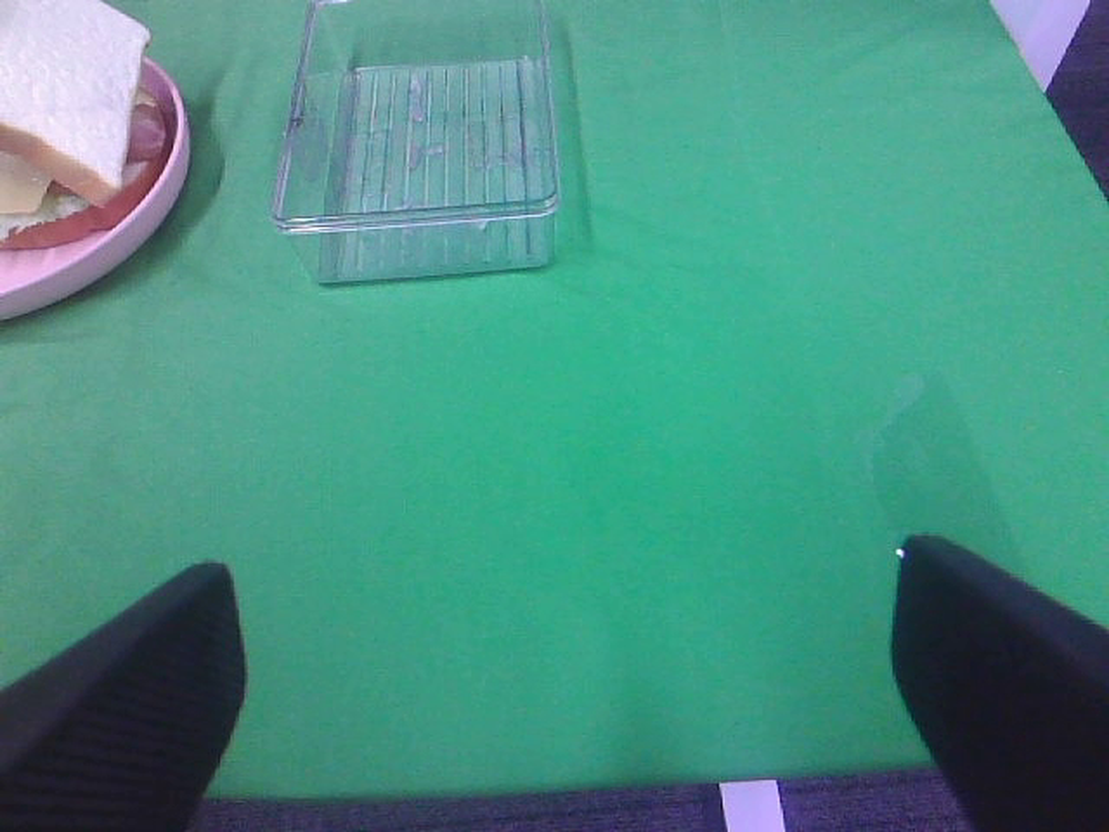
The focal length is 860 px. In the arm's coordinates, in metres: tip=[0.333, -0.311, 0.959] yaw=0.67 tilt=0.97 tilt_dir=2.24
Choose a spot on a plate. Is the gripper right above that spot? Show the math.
Plate: at (40, 276)
Going straight down, the gripper lands: below the image
Error right in the image: about -0.231 m
Error up in the image: about 0.232 m
Image right, in the arm's axes = (cos(yaw), sin(yaw)) = (cos(0.67), sin(0.67)) = (0.784, 0.621)
Image up, in the arm's axes = (-sin(yaw), cos(yaw)) = (-0.621, 0.784)
Move = error right * image right + error up * image up = -0.231 * (0.784, 0.621) + 0.232 * (-0.621, 0.784) = (-0.325, 0.038) m
Goal = tip + move = (0.333, -0.311) + (-0.325, 0.038) = (0.008, -0.273) m
Length of the move = sqrt((-0.325)^2 + 0.038^2) = 0.327 m
Lined up (within 0.02 m)? 0.327 >= 0.02, so no
